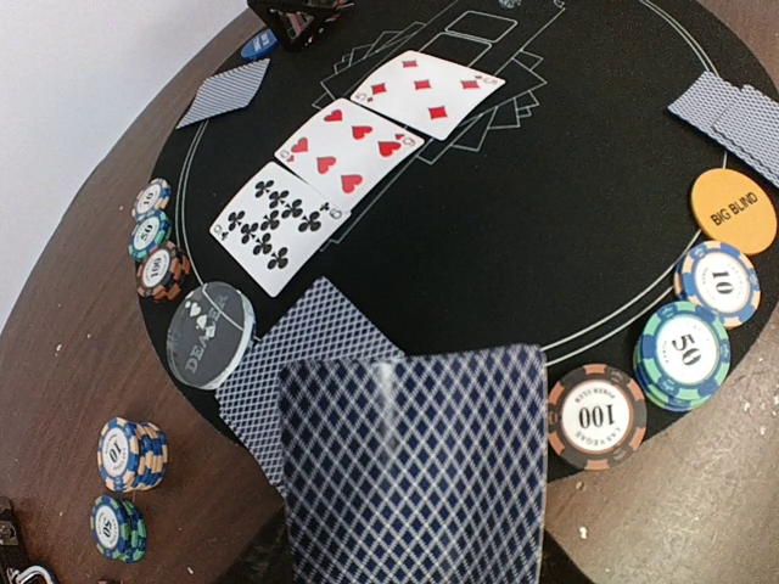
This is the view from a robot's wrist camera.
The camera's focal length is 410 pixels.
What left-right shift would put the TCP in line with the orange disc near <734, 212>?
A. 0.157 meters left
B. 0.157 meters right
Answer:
B.
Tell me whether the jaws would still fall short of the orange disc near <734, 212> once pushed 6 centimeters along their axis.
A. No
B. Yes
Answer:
B.
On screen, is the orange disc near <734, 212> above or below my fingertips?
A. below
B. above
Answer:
B.
